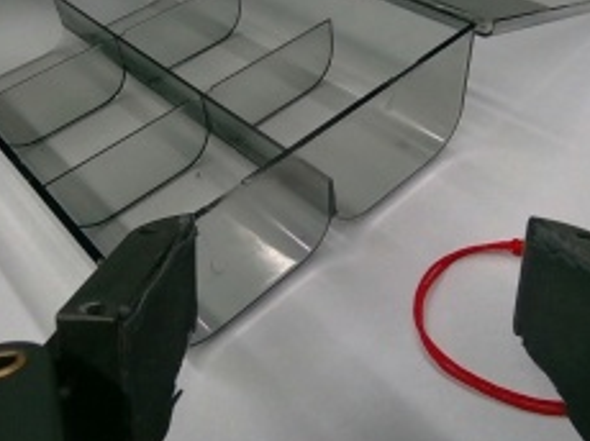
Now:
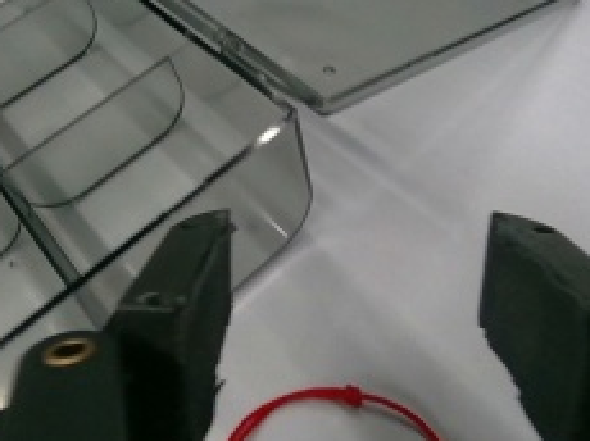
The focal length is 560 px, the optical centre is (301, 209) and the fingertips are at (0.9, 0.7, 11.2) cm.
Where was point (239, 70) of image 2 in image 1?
[415, 6]
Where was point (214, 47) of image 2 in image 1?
out of view
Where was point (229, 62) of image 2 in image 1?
[407, 0]
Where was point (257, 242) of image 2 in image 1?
[408, 154]
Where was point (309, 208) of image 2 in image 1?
[457, 123]
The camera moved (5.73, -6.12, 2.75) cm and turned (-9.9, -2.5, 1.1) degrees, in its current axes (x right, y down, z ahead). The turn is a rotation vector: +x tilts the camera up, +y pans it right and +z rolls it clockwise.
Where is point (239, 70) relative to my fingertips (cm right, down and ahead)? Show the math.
In image 1: (415, 6)
Lens distortion: small
With the camera's turn undone = (415, 6) rotated by (9.9, 2.5, -1.1) degrees = (446, -118)
Disparity in x = 446 − 239 = 207 px
Pixels from centre = 446 − 301 = 145 px
Depth = (focal length × move right − pixels from centre × move ahead) / disparity = (560 × 5.73 − 145 × 2.75) / 207 = (3208.8 − 398.75) / 207 = 2810.05 / 207 = 13.6 cm
Right of the camera = (x − centre x) × depth / focal length = (239 − 301) × 13.6 / 560 = -1.5 cm
Down from the camera = (y − centre y) × depth / focal length = (70 − 209) × 13.6 / 560 = -3.4 cm
Offset = (right, down, depth) − fingertips = (-1.5, -3.4, 13.6) − (0.9, 0.7, 11.2) = (-2.4, -4.1, 2.4) cm
Between the fingers? no
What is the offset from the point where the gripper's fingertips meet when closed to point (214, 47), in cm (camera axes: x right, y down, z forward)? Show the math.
In image 1: out of view, so can't triangulate
Estimated depth ≈ 13.5 cm
Right of the camera = (x − centre x) × depth / focal length = (214 − 301) × 13.5 / 560 = -2.1 cm
Down from the camera = (y − centre y) × depth / focal length = (47 − 209) × 13.5 / 560 = -3.9 cm
Offset = (right, down, depth) − fingertips = (-2.1, -3.9, 13.5) − (0.9, 0.7, 11.2) = (-3.0, -4.6, 2.3) cm
Between the fingers? no
